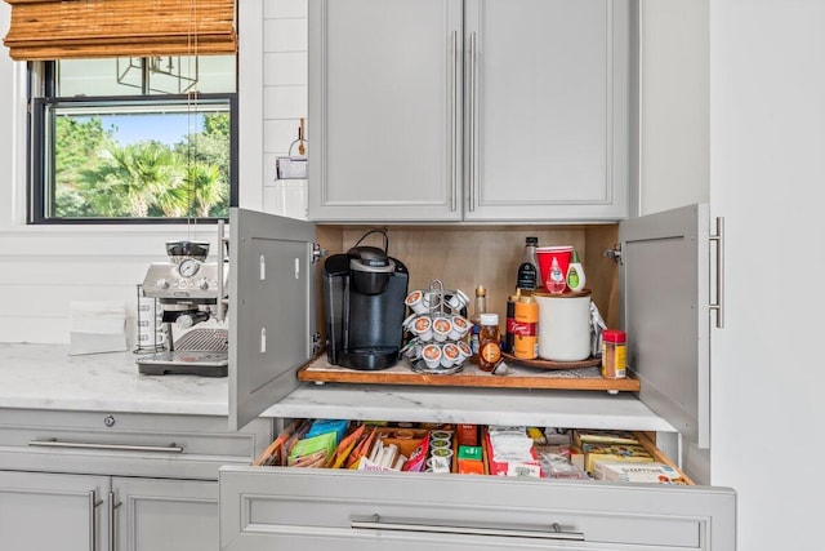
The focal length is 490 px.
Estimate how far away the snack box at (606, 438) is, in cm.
124.7
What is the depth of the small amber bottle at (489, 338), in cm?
133.3
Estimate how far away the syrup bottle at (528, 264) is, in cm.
152.7
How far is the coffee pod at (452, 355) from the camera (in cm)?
128.6
